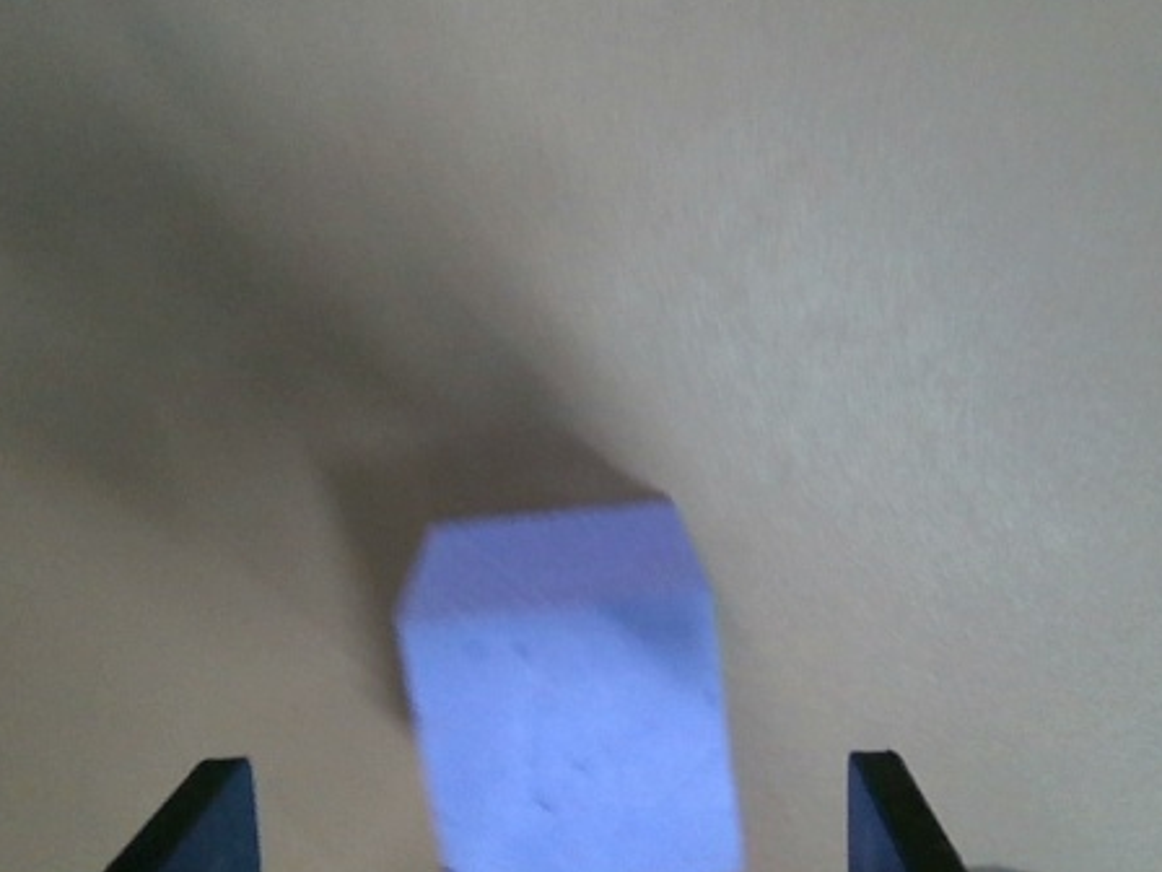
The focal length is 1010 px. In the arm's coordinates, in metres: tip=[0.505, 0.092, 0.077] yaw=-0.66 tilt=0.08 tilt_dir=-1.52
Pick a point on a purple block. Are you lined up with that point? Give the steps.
Purple block: at (558, 644)
Where the gripper would land: (554, 702)
Offset right in the image ≈ 0.000 m
Offset up in the image ≈ 0.011 m
Image right, in the arm's axes = (cos(yaw), sin(yaw)) = (cos(-0.66), sin(-0.66)) = (0.790, -0.613)
Image up, in the arm's axes = (-sin(yaw), cos(yaw)) = (0.613, 0.790)
Move = offset right * image right + offset up * image up = 0.000 * (0.790, -0.613) + 0.011 * (0.613, 0.790) = (0.007, 0.009) m
Goal = tip + move = (0.505, 0.092) + (0.007, 0.009) = (0.512, 0.101) m
Length of the move = sqrt(0.007^2 + 0.009^2) = 0.011 m
Lined up (within 0.02 m)? 0.011 < 0.02, so yes
